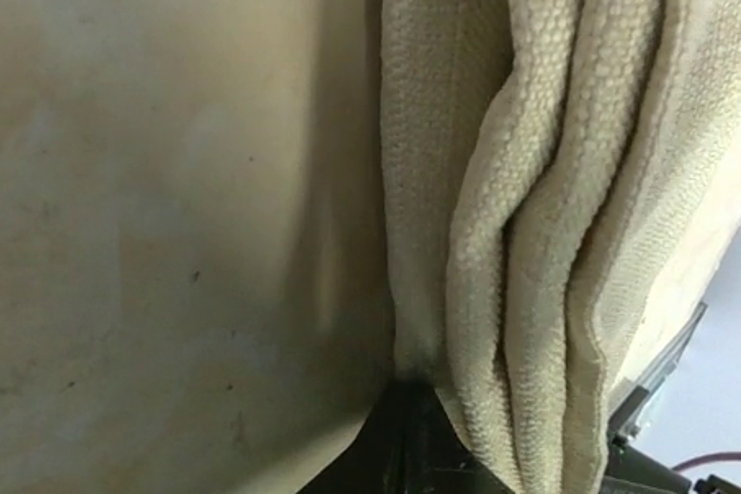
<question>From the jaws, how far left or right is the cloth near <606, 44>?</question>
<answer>Approximately 2.4cm right.</answer>
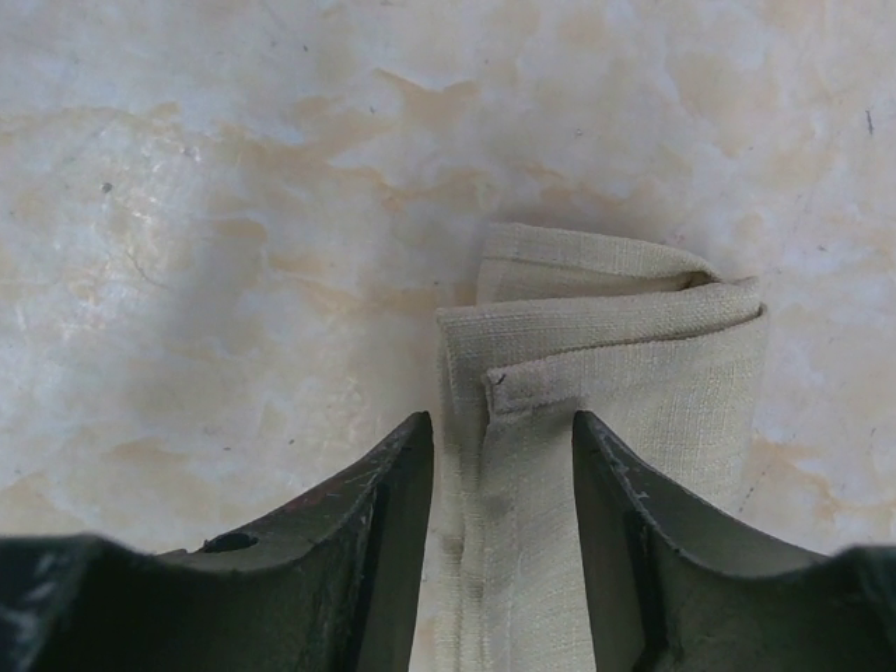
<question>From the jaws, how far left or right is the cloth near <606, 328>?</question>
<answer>Approximately 2.5cm right.</answer>
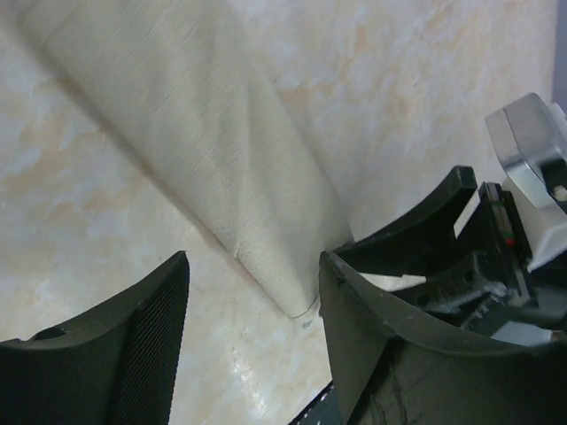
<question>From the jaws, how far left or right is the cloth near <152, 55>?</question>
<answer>Approximately 5.2cm left.</answer>
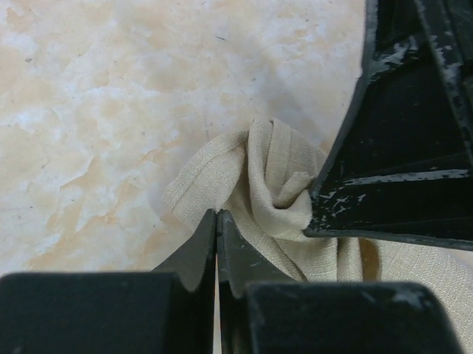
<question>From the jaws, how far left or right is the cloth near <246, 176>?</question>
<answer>Approximately 1.5cm right.</answer>
